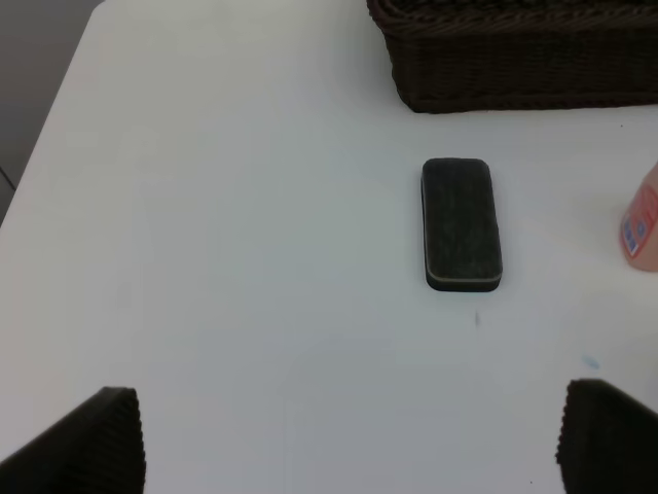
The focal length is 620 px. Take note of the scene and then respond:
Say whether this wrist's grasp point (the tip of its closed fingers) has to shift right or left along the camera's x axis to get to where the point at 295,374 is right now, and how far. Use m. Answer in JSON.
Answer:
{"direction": "left", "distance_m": 0.028}

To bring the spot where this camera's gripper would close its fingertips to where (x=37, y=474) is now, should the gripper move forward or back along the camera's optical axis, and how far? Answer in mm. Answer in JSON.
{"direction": "back", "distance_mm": 36}

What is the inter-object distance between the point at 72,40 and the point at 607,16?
534 millimetres

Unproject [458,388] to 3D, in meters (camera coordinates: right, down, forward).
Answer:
(0.076, 0.084, 0.386)

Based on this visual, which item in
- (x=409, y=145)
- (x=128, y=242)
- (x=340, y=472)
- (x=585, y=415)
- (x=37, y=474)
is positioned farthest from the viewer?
(x=409, y=145)

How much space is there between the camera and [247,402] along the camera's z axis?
0.39m

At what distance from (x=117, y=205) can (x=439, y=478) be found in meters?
0.30

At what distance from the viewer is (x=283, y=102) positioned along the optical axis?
53.5 cm

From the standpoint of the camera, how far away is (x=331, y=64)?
0.56m

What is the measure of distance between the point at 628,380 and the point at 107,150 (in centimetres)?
41.6

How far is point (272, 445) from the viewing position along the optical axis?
370 millimetres

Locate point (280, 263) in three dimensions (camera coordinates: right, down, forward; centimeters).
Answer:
(-3.9, 0.9, 44.2)

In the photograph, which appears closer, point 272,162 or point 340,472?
point 340,472

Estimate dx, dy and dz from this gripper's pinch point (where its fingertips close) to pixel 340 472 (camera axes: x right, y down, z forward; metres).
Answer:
(0.000, 0.097, 0.236)

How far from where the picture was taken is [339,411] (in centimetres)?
38.0

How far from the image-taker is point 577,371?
0.39 m

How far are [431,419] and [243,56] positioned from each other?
0.37 m

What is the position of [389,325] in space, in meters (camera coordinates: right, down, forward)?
(0.036, 0.049, 0.412)

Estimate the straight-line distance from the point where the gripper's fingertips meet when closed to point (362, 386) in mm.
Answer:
271

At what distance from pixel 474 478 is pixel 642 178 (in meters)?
0.27

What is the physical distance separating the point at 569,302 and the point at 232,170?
0.875 feet

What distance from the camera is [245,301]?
426 mm

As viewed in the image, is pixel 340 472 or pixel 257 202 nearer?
pixel 340 472

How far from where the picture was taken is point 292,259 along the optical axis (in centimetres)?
44.3

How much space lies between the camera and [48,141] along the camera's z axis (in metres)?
0.52

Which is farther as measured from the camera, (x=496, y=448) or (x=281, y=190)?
(x=281, y=190)

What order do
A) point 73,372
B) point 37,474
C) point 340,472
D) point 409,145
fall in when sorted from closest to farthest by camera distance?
point 37,474 → point 340,472 → point 73,372 → point 409,145
